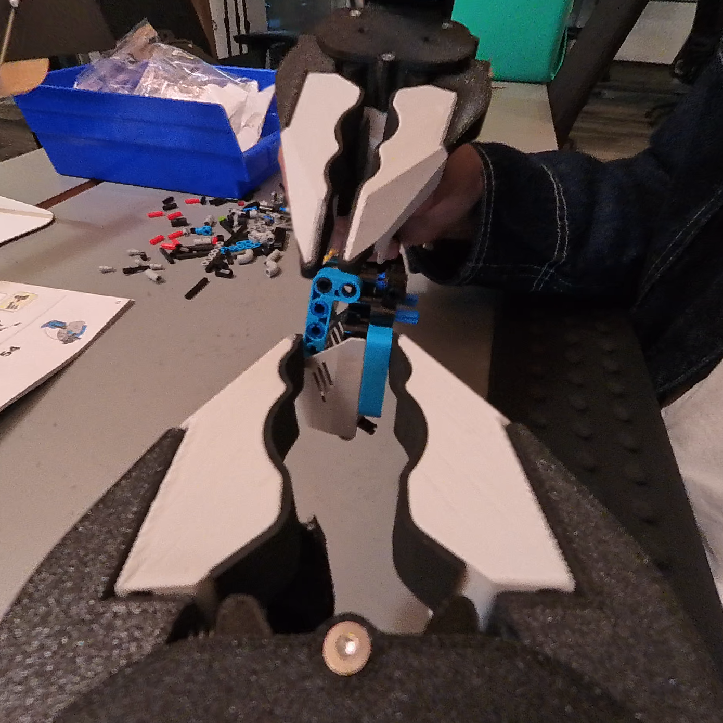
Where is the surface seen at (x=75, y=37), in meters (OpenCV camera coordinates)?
(-0.282, -0.315, 0.416)

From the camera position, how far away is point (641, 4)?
29.26 inches

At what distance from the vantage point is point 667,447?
230 millimetres

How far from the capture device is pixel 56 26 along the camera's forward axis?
40.1 cm

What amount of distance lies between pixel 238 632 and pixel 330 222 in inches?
4.91

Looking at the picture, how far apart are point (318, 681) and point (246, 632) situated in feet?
0.04

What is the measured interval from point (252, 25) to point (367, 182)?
5485 mm

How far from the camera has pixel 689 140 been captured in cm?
27.9

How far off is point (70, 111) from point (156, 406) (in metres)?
0.43

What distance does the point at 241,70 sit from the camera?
1.952ft

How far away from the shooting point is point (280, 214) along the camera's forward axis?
0.47m

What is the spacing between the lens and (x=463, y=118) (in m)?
0.17

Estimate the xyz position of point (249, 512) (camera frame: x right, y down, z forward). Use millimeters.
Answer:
(-20, 27, 72)

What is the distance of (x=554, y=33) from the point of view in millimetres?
1115

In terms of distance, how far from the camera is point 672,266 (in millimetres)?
274

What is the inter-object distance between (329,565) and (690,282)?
0.27 m

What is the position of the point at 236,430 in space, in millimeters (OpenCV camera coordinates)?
(-28, 15, 90)
